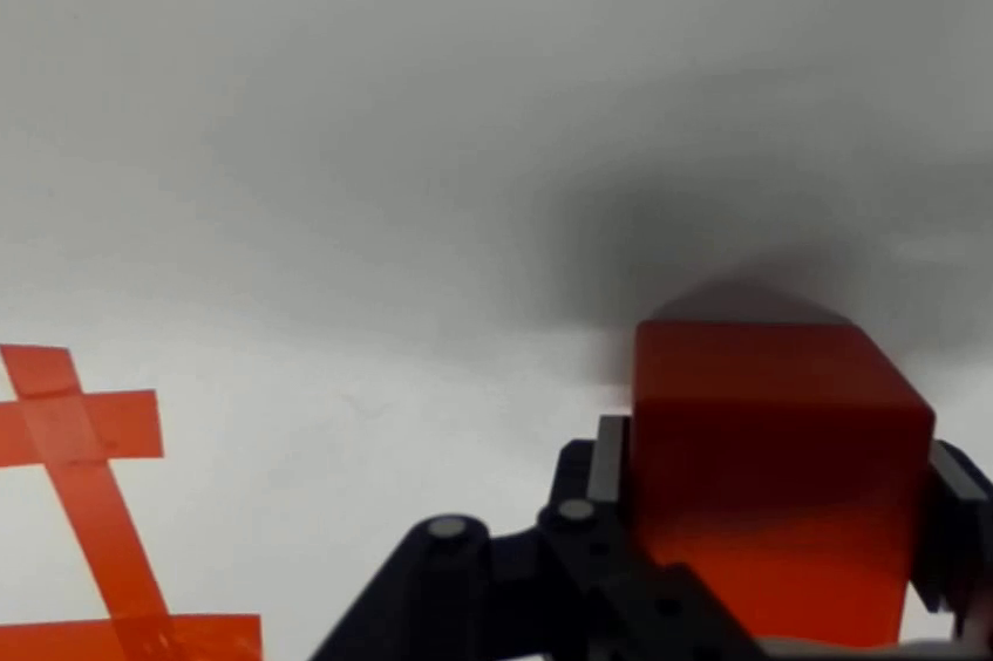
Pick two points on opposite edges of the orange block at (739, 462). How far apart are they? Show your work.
Actual size ≈ 5.1 cm
Edges: (630, 454), (929, 477)
Apparent size = √((929 - 630)² + (477 - 454)²) = 300 px
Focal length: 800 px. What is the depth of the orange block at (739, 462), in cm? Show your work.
Depth = focal length × actual size / apparent size = 800 × 5.1 / 300 = 13.6 cm
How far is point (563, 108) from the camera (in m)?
0.17
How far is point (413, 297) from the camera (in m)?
0.18
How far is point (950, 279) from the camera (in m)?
0.17
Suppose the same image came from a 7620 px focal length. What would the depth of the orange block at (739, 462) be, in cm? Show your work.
Depth = focal length × actual size / apparent size = 7620 × 5.1 / 300 = 129.5 cm
